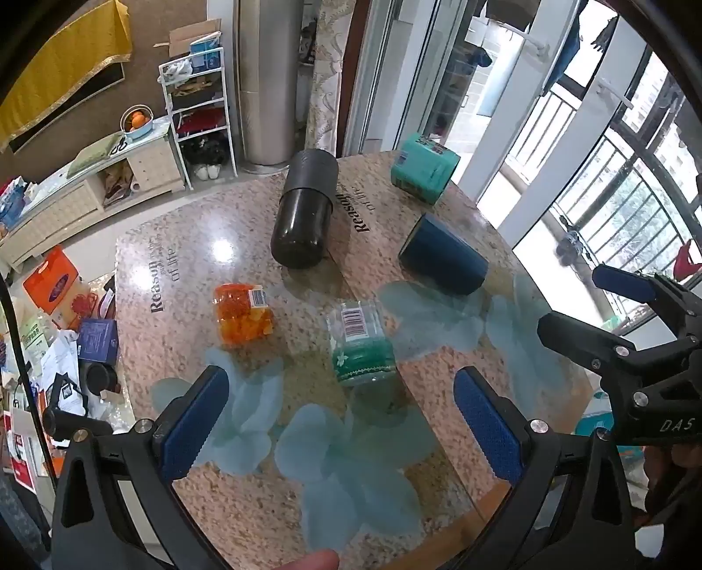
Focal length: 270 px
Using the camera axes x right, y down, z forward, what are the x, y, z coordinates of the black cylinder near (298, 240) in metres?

(-0.054, -0.059, 0.302)

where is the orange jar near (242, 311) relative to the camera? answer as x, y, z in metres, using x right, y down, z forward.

(-0.102, 0.020, 0.252)

